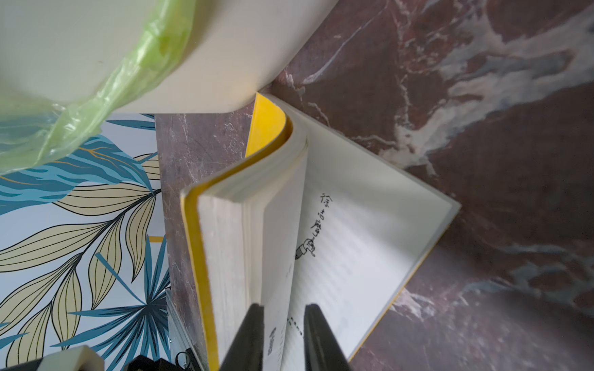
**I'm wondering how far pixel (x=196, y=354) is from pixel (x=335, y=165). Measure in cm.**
51.5

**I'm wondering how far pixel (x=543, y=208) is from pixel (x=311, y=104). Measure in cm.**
11.6

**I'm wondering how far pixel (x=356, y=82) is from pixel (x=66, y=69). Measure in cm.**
13.6

